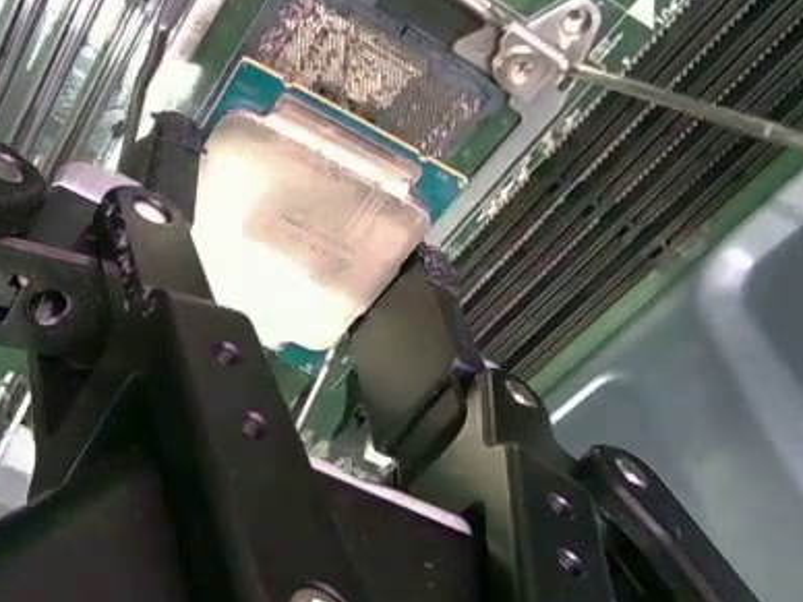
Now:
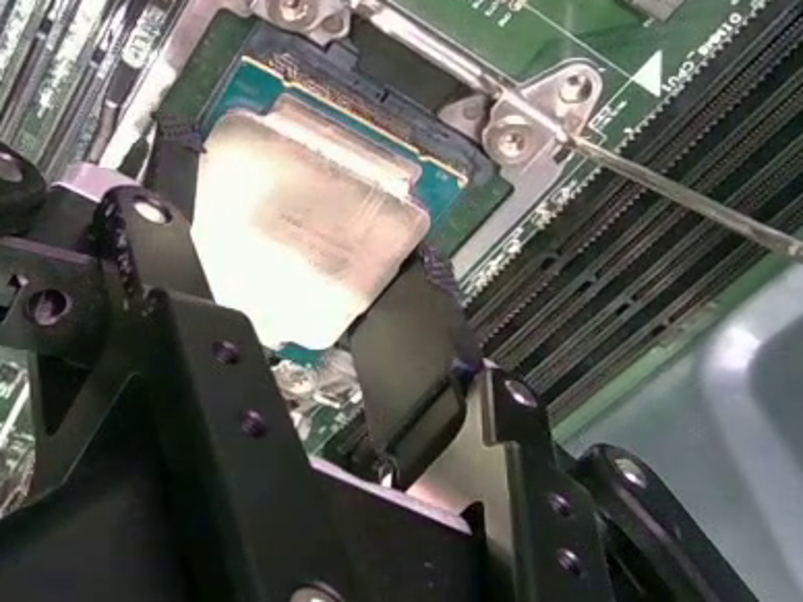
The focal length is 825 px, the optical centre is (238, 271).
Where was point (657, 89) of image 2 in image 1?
[651, 22]
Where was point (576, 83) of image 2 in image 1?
[577, 17]
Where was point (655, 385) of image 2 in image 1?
[655, 309]
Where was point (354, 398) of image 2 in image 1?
hidden
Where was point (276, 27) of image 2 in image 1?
out of view
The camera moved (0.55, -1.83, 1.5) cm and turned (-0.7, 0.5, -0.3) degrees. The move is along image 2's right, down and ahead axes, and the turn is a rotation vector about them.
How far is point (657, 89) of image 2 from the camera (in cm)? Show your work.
In image 1: (651, 22)
Lens distortion: small
Without the rotation = (651, 22) rotated by (0.7, -0.5, 0.3) degrees = (645, 14)
Shift in y = 14 − 89 = -75 px
Pixels from centre = 14 − 271 = -257 px
Depth = (focal length × move down − pixels from centre × move ahead) / shift = (825 × (-1.83) − (-257) × 1.5) / (-75) = (-1509.75 − (-385.5)) / (-75) = -1124.25 / (-75) = 15.0 cm
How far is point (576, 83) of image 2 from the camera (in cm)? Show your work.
In image 1: (577, 17)
Lens distortion: small
Without the rotation = (577, 17) rotated by (0.7, -0.5, 0.3) degrees = (571, 9)
Shift in y = 9 − 83 = -74 px
Pixels from centre = 9 − 271 = -262 px
Depth = (focal length × move down − pixels from centre × move ahead) / shift = (825 × (-1.83) − (-262) × 1.5) / (-74) = (-1509.75 − (-393)) / (-74) = -1116.75 / (-74) = 15.1 cm
